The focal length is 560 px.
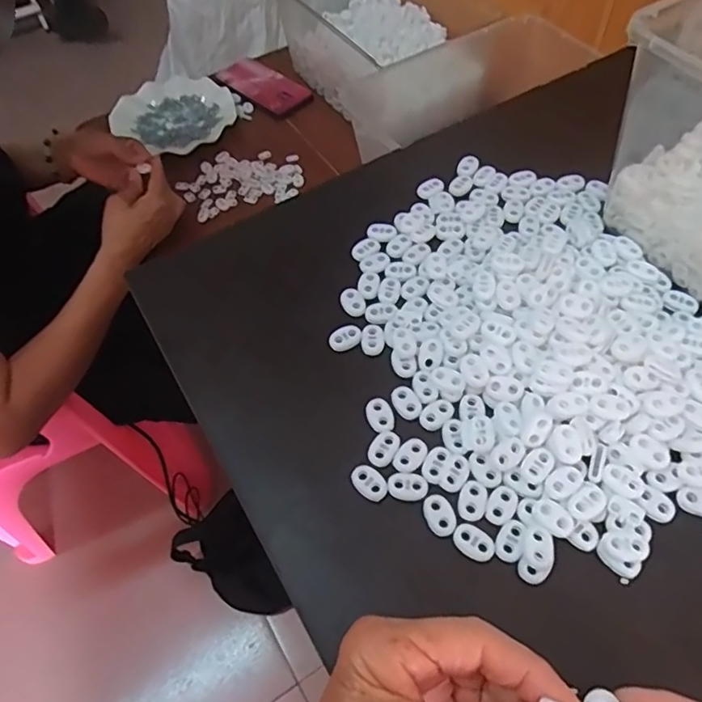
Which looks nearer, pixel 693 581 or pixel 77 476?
pixel 693 581

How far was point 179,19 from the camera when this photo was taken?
1148mm

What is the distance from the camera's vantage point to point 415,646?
0.215 metres

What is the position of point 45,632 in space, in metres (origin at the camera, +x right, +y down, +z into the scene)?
(-0.592, 0.547, 1.086)

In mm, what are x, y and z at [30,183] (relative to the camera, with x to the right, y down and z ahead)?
(-429, -225, 749)

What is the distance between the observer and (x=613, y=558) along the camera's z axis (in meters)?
0.290

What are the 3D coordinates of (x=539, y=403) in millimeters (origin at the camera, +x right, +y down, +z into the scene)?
(112, 31, 331)

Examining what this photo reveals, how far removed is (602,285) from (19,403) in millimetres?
568

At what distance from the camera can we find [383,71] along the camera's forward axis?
0.689 meters

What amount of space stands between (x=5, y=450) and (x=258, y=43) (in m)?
0.950

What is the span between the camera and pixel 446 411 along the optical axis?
34.3cm

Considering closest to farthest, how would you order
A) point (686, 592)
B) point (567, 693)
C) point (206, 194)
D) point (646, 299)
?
point (567, 693) < point (686, 592) < point (646, 299) < point (206, 194)

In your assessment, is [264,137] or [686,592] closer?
[686,592]

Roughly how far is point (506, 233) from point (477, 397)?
0.141m

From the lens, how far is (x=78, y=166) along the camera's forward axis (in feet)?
2.367

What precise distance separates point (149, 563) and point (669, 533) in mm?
1024

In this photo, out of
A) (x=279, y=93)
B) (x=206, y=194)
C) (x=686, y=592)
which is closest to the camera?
(x=686, y=592)

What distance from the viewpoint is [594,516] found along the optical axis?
30.0 centimetres

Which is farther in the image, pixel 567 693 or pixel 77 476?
pixel 77 476

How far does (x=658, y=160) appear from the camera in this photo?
40.6 cm

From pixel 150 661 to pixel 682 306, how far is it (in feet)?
3.731

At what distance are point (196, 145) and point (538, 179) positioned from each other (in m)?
0.572

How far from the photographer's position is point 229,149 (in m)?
0.830
